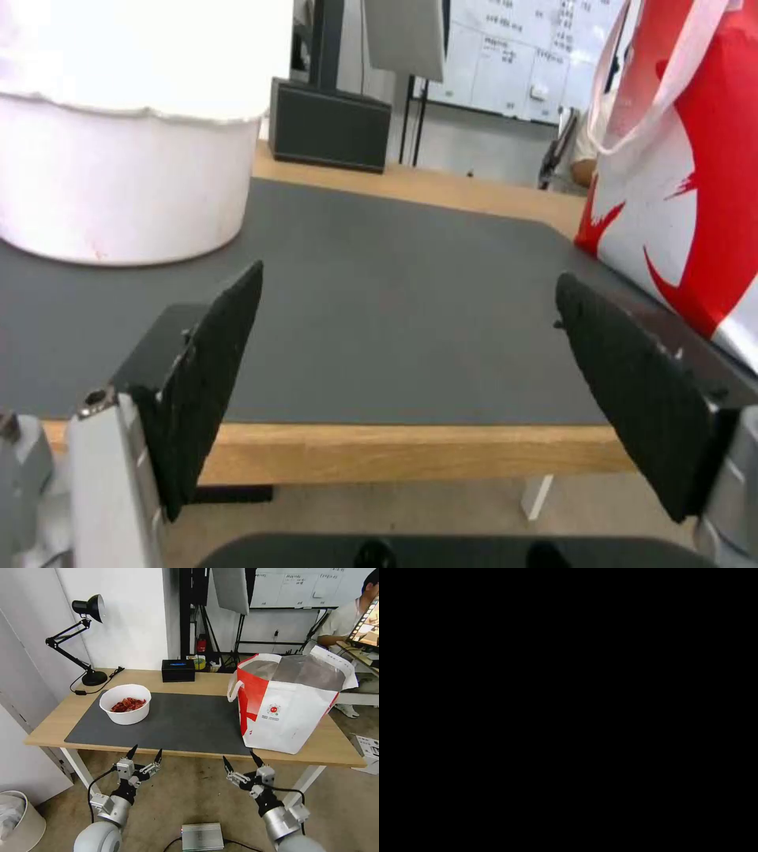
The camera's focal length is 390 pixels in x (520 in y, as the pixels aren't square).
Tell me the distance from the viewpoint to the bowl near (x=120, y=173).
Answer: 24.5 centimeters
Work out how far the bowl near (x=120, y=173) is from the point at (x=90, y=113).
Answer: 3.2 centimeters
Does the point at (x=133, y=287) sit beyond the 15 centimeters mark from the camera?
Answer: yes
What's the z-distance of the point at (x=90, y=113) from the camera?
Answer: 22.0 centimeters
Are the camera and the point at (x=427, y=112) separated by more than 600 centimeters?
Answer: no
